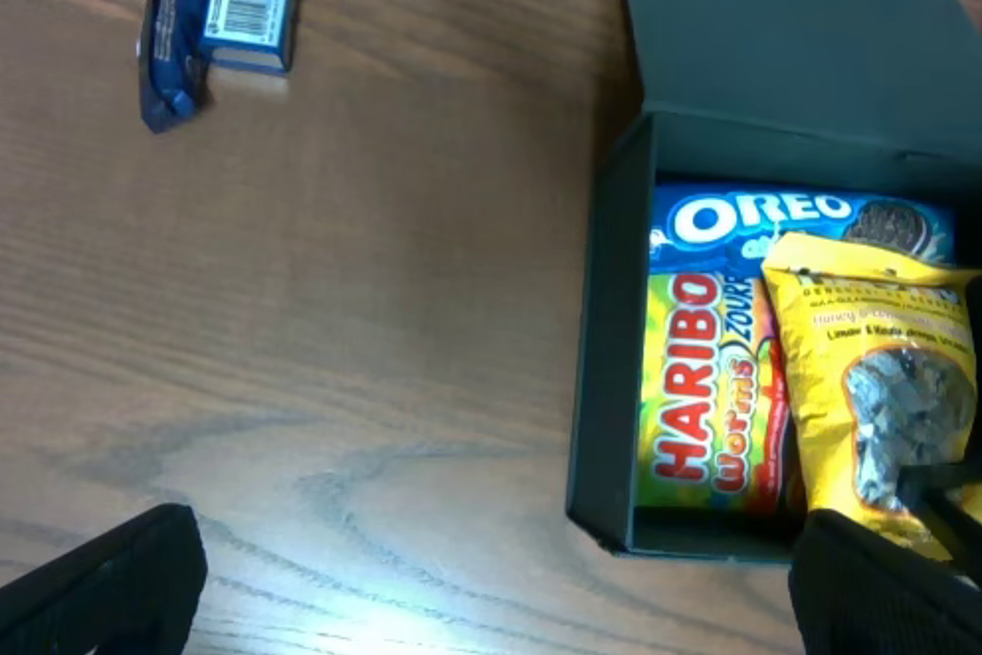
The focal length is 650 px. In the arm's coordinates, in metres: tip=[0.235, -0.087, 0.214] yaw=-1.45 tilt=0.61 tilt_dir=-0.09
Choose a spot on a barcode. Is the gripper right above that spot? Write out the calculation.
Barcode: pixel (246, 16)
Spot straight below the gripper: (420, 446)
Error right in the picture ≈ -0.091 m
Error up in the picture ≈ 0.204 m
Picture right, in the arm's axes = (cos(yaw), sin(yaw)) = (cos(-1.45), sin(-1.45)) = (0.121, -0.993)
Picture up, in the arm's axes = (-sin(yaw), cos(yaw)) = (0.993, 0.121)
Move = error right × picture right + error up × picture up = -0.091 × (0.121, -0.993) + 0.204 × (0.993, 0.121) = (0.192, 0.115) m
New position = tip + move = (0.235, -0.087) + (0.192, 0.115) = (0.427, 0.028) m
Length of the move = √(0.192² + 0.115²) = 0.224 m
Lined up (within 0.02 m)? 0.224 ≥ 0.02, so no
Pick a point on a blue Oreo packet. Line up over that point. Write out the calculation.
Blue Oreo packet: pixel (717, 222)
Spot straight below the gripper: (420, 446)
Error right in the picture ≈ 0.134 m
Error up in the picture ≈ 0.107 m
Picture right, in the arm's axes = (cos(yaw), sin(yaw)) = (cos(-1.45), sin(-1.45)) = (0.121, -0.993)
Picture up, in the arm's axes = (-sin(yaw), cos(yaw)) = (0.993, 0.121)
Move = error right × picture right + error up × picture up = 0.134 × (0.121, -0.993) + 0.107 × (0.993, 0.121) = (0.122, -0.120) m
New position = tip + move = (0.235, -0.087) + (0.122, -0.120) = (0.357, -0.207) m
Length of the move = √(0.122² + (-0.120)²) = 0.171 m
Already lined up (within 0.02 m)? 0.171 ≥ 0.02, so no
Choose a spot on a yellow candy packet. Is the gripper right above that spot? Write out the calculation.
Yellow candy packet: pixel (868, 303)
Spot straight below the gripper: (420, 446)
Error right in the picture ≈ 0.202 m
Error up in the picture ≈ 0.068 m
Picture right, in the arm's axes = (cos(yaw), sin(yaw)) = (cos(-1.45), sin(-1.45)) = (0.121, -0.993)
Picture up, in the arm's axes = (-sin(yaw), cos(yaw)) = (0.993, 0.121)
Move = error right × picture right + error up × picture up = 0.202 × (0.121, -0.993) + 0.068 × (0.993, 0.121) = (0.092, -0.192) m
New position = tip + move = (0.235, -0.087) + (0.092, -0.192) = (0.327, -0.279) m
Length of the move = √(0.092² + (-0.192)²) = 0.213 m
Lined up (within 0.02 m)? 0.213 ≥ 0.02, so no
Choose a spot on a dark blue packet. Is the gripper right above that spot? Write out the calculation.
Dark blue packet: pixel (163, 58)
Spot straight below the gripper: (420, 446)
Error right in the picture ≈ -0.126 m
Error up in the picture ≈ 0.177 m
Picture right, in the arm's axes = (cos(yaw), sin(yaw)) = (cos(-1.45), sin(-1.45)) = (0.121, -0.993)
Picture up, in the arm's axes = (-sin(yaw), cos(yaw)) = (0.993, 0.121)
Move = error right × picture right + error up × picture up = -0.126 × (0.121, -0.993) + 0.177 × (0.993, 0.121) = (0.161, 0.147) m
New position = tip + move = (0.235, -0.087) + (0.161, 0.147) = (0.396, 0.060) m
Length of the move = √(0.161² + 0.147²) = 0.218 m
Lined up (within 0.02 m)? 0.218 ≥ 0.02, so no
